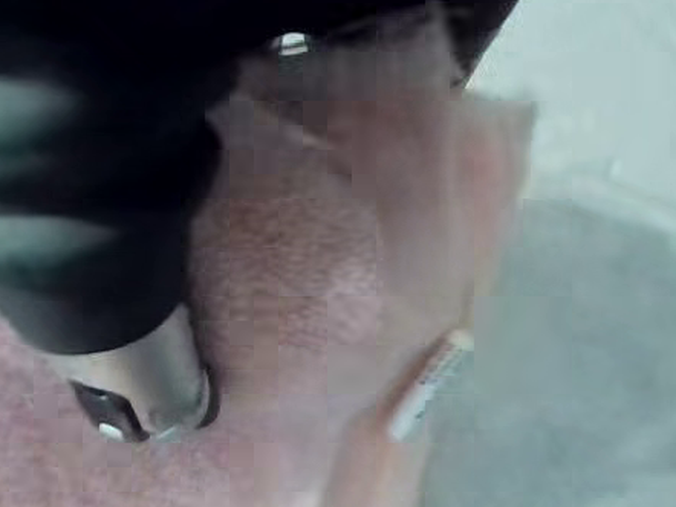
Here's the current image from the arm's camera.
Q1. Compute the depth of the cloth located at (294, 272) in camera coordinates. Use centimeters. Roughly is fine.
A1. about 9 centimeters

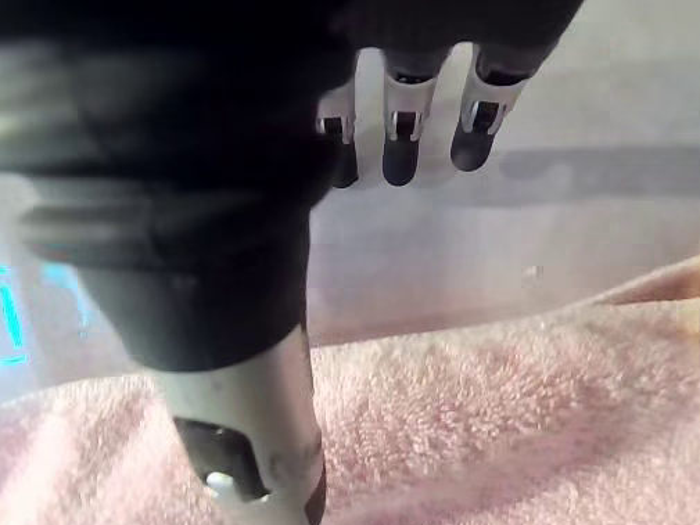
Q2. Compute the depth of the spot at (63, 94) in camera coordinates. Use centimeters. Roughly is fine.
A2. about 4 centimeters

